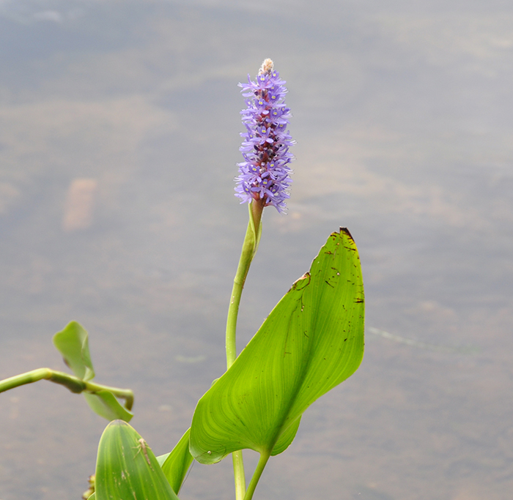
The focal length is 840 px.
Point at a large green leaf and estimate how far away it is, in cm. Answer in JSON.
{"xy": [286, 360], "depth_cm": 48.4}
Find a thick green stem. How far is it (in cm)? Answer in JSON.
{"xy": [241, 277], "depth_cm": 52.1}
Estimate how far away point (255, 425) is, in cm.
50.3
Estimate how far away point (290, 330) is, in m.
0.477
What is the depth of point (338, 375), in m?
0.493
